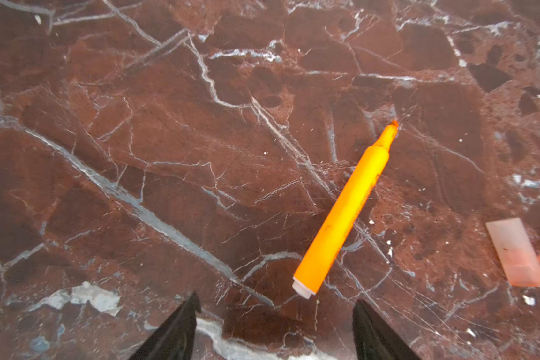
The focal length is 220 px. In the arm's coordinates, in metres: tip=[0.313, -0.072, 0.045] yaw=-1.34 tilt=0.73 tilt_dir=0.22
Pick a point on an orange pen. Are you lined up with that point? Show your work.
Orange pen: pixel (312, 270)
Going straight down, the gripper lands at: (272, 297)
Gap right in the picture: about 0.023 m
Gap up in the picture: about 0.015 m
Picture right, in the arm's axes = (cos(yaw), sin(yaw)) = (cos(-1.34), sin(-1.34)) = (0.229, -0.973)
Picture up, in the arm's axes = (-sin(yaw), cos(yaw)) = (0.973, 0.229)
Move = gap right * picture right + gap up * picture up = 0.023 * (0.229, -0.973) + 0.015 * (0.973, 0.229) = (0.020, -0.019) m
New position = tip + move = (0.313, -0.072) + (0.020, -0.019) = (0.333, -0.091) m
Length of the move = sqrt(0.020^2 + (-0.019)^2) = 0.028 m
Lined up (within 0.02 m)? 0.028 >= 0.02, so no
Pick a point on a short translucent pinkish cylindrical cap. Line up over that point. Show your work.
Short translucent pinkish cylindrical cap: pixel (516, 254)
Going straight down, the gripper lands at: (272, 297)
Gap right in the picture: about 0.143 m
Gap up in the picture: about 0.023 m
Picture right, in the arm's axes = (cos(yaw), sin(yaw)) = (cos(-1.34), sin(-1.34)) = (0.229, -0.973)
Picture up, in the arm's axes = (-sin(yaw), cos(yaw)) = (0.973, 0.229)
Move = gap right * picture right + gap up * picture up = 0.143 * (0.229, -0.973) + 0.023 * (0.973, 0.229) = (0.055, -0.134) m
New position = tip + move = (0.313, -0.072) + (0.055, -0.134) = (0.368, -0.206) m
Length of the move = sqrt(0.055^2 + (-0.134)^2) = 0.145 m
Lined up before moving (within 0.02 m)? 0.145 >= 0.02, so no
